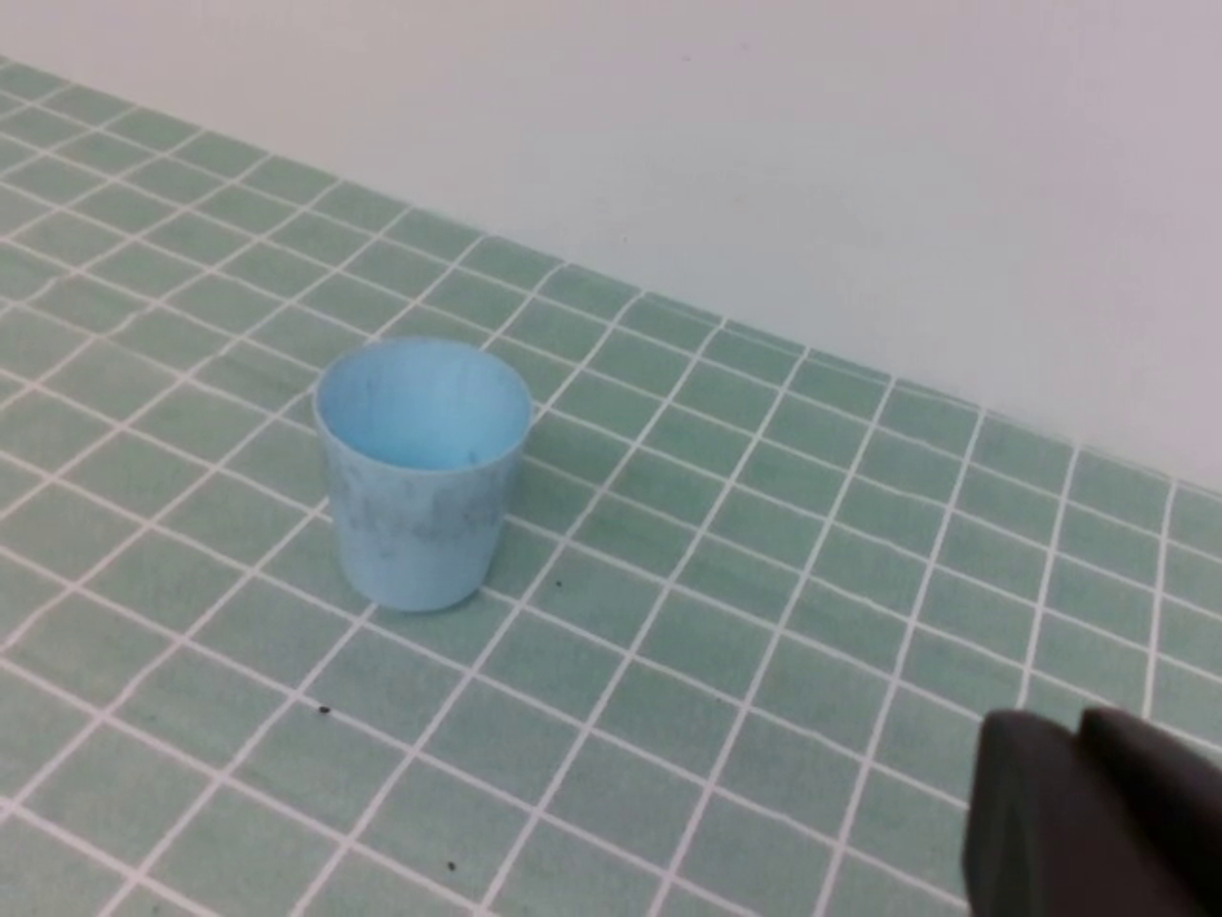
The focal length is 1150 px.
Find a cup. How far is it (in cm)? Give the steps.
Position in the image: (422, 419)
Endpoints: (422, 339), (422, 610)
Apparent size = 610 - 339 = 271 px
Real size ~ 10.3 cm
Depth = focal length * real size / apparent size = 1150 * 10.3 / 271 = 43.7 cm
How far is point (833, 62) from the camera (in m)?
0.534
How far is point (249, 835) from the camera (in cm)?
37.2
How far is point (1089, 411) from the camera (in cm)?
58.7
